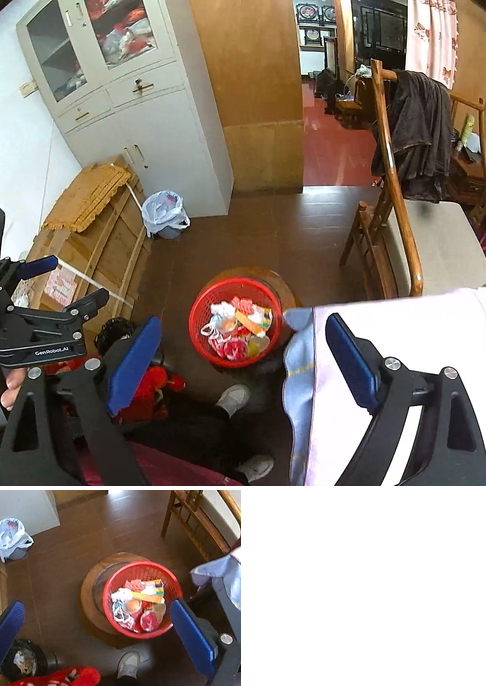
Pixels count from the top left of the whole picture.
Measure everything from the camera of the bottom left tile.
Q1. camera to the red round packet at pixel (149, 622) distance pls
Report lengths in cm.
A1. 47.4cm, roughly.

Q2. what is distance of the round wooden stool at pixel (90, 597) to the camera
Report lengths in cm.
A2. 64.1cm.

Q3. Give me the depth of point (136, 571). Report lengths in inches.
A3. Looks like 20.2in.

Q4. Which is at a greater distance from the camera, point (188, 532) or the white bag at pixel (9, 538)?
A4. Looks like the white bag at pixel (9, 538).

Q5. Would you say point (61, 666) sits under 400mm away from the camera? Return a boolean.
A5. false

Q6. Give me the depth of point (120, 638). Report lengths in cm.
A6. Maybe 62.3cm.

